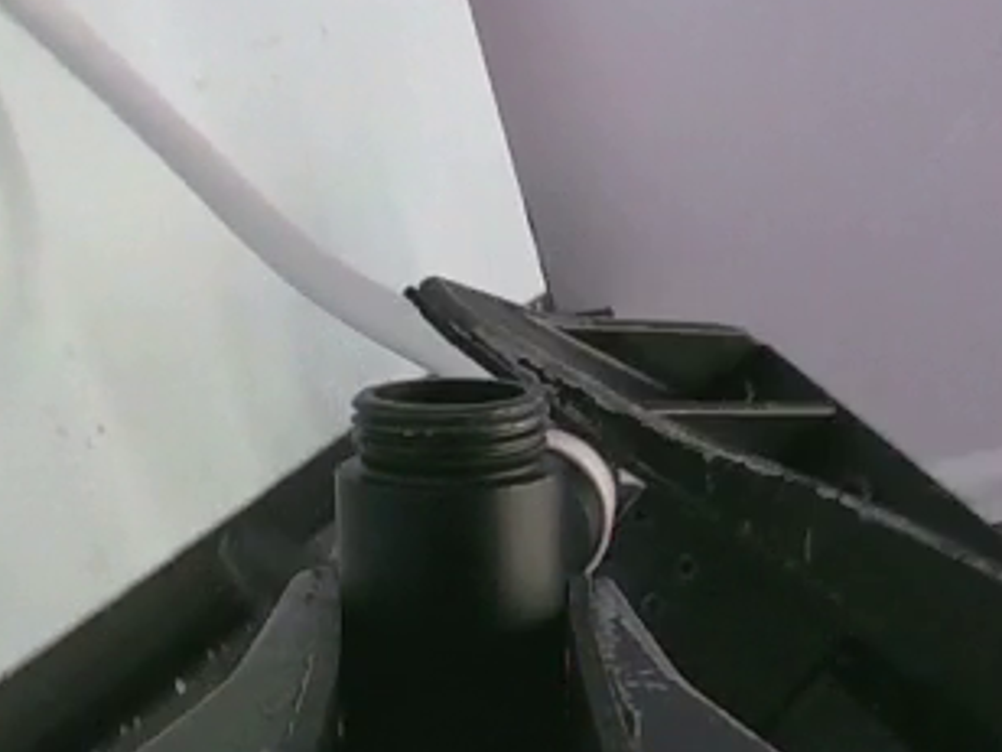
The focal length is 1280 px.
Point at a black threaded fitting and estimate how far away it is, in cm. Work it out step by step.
Pixel: (424, 431)
Edges: (352, 431), (544, 431)
Span in the image = 544 - 352 = 192 px
Physical span ~ 2.0 cm
Distance = focal length * physical span / span in the image = 1280 * 2.0 / 192 = 13.3 cm
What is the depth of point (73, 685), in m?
0.43
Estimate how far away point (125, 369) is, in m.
0.47
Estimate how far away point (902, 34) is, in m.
0.72
